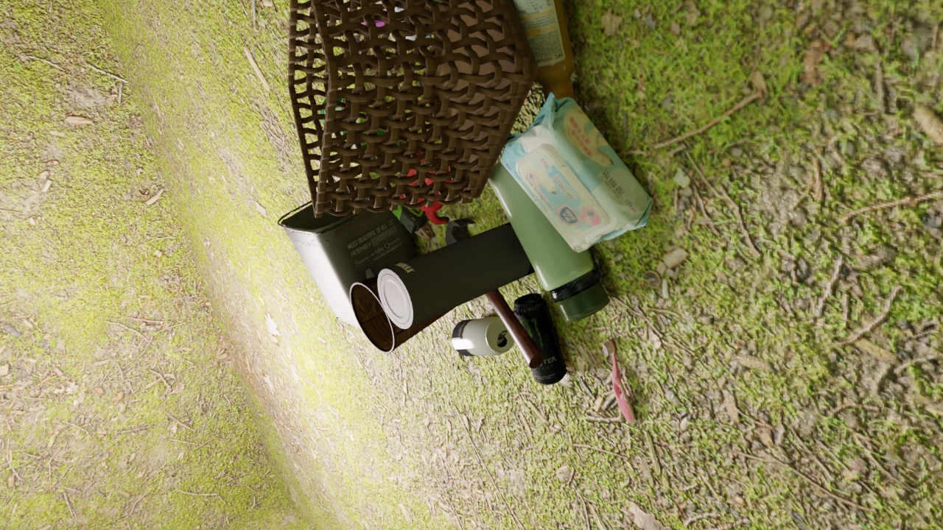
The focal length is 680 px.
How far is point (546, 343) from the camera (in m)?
1.00
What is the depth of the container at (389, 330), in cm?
117.7
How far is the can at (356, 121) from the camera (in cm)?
116.2
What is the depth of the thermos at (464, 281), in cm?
93.0
